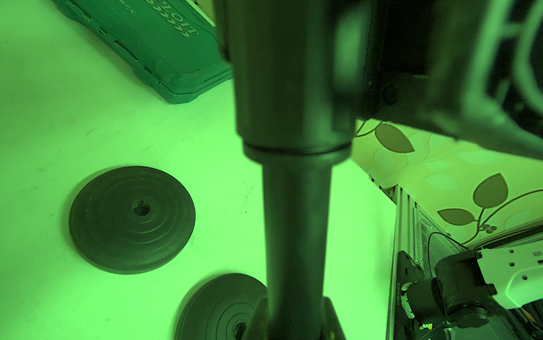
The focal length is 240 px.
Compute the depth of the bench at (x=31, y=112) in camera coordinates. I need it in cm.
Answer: about 27.9 centimetres
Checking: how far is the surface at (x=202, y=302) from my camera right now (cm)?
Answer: about 24.6 centimetres
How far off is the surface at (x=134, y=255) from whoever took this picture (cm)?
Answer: about 23.8 centimetres
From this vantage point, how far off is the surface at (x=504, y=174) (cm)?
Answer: about 49.9 centimetres
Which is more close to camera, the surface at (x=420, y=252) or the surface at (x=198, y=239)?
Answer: the surface at (x=198, y=239)
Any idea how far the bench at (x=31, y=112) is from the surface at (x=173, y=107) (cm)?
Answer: about 14.8 centimetres
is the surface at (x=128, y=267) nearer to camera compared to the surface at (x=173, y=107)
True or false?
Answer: true
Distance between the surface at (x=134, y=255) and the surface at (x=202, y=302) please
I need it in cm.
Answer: about 7.9 centimetres
